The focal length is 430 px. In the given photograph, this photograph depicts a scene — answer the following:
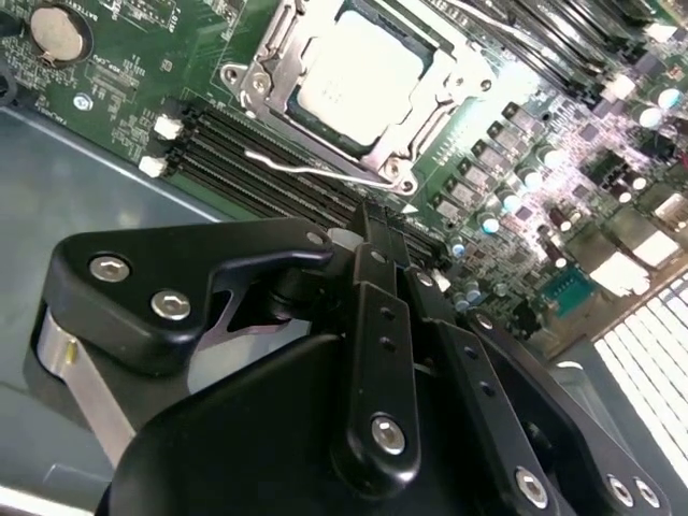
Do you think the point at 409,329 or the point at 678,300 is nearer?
the point at 409,329

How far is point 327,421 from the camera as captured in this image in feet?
0.225

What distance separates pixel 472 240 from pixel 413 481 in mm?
174

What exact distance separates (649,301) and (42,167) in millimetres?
274

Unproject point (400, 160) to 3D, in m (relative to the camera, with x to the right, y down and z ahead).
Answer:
(0.027, -0.043, 0.195)

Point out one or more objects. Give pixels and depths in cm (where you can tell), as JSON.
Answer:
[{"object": "thin wire lever", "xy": [313, 171]}, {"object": "cpu", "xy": [360, 67], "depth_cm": 17.2}]

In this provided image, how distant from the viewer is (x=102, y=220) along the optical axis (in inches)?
6.73

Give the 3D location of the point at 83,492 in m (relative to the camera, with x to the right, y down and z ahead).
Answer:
(-0.057, 0.052, 0.093)

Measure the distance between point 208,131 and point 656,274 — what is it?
0.712ft

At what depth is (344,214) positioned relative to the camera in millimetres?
215

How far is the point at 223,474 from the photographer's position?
5.4cm

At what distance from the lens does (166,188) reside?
8.15 inches

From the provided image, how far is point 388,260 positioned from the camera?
12.1 cm

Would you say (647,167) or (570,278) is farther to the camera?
(570,278)

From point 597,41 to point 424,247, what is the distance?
115 mm

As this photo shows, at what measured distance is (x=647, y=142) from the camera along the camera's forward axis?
192mm

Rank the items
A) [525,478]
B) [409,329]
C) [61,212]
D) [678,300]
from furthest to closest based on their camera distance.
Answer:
[678,300]
[61,212]
[409,329]
[525,478]

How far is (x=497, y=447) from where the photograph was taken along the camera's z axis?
68 millimetres
